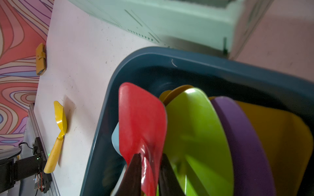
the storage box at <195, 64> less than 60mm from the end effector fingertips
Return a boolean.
False
